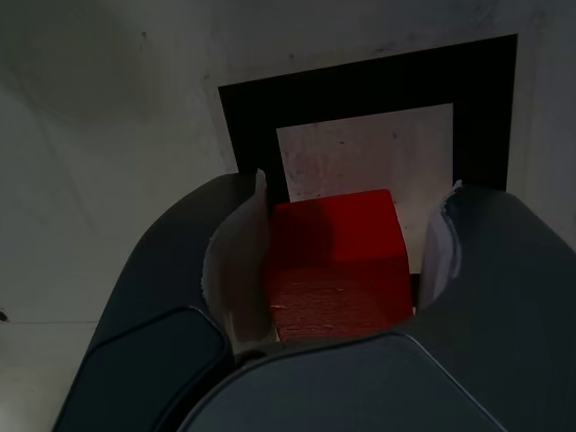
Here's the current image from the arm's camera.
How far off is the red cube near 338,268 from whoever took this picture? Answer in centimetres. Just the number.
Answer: 11.2
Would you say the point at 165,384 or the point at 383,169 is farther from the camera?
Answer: point at 383,169
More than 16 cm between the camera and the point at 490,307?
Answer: no
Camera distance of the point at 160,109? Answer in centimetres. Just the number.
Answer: 15.3
